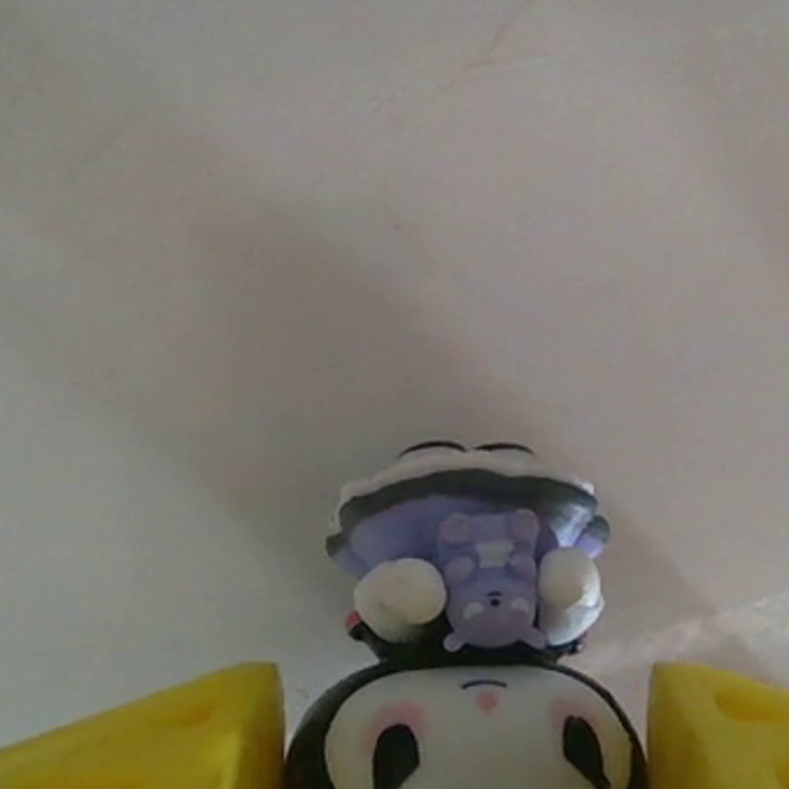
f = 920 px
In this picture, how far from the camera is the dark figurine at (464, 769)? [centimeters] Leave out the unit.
8.1

